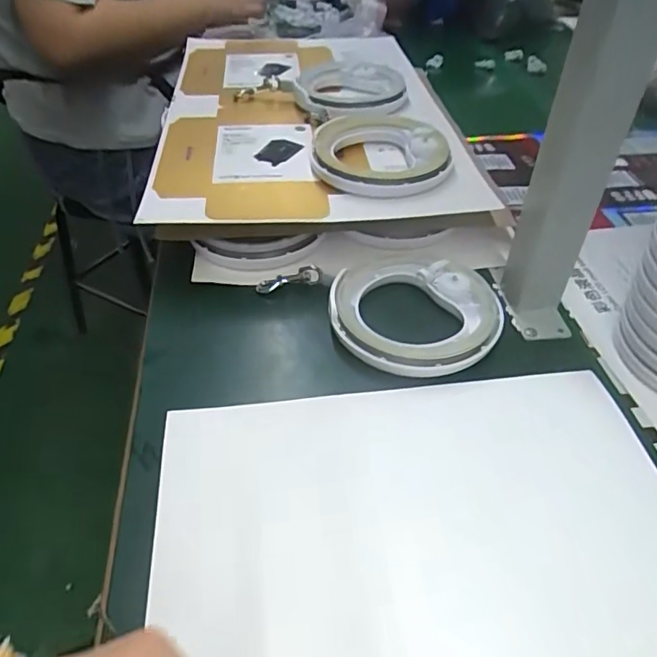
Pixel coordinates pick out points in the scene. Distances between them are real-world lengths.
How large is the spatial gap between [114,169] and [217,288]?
0.68 metres

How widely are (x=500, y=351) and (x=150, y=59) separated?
0.81 metres

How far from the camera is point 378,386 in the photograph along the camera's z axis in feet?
1.27

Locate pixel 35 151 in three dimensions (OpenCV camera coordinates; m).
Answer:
(-0.579, -0.351, 1.082)

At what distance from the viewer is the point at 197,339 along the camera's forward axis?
44.2 centimetres

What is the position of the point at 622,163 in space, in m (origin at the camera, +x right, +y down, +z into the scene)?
(0.349, -0.196, 0.648)

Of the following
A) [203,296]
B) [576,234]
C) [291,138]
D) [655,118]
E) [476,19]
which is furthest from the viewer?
[476,19]

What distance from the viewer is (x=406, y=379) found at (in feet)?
1.28

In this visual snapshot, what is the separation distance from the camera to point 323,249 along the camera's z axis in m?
0.50

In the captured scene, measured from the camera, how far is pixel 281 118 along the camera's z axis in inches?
23.48

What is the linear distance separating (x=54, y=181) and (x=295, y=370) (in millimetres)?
967

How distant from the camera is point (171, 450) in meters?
0.38

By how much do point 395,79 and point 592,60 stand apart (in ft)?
1.14

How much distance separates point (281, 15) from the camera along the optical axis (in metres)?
1.06

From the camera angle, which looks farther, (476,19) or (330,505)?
(476,19)

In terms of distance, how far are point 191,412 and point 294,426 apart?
7.2 cm

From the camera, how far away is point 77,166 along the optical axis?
1054 mm

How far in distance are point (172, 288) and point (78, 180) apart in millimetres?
753

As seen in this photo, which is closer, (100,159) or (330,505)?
(330,505)

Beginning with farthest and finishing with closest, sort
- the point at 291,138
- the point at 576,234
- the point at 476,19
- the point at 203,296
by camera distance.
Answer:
the point at 476,19
the point at 291,138
the point at 203,296
the point at 576,234

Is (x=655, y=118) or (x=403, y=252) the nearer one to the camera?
(x=403, y=252)

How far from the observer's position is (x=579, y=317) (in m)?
0.46

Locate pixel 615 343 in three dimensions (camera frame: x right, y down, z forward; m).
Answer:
(0.231, 0.012, 0.439)
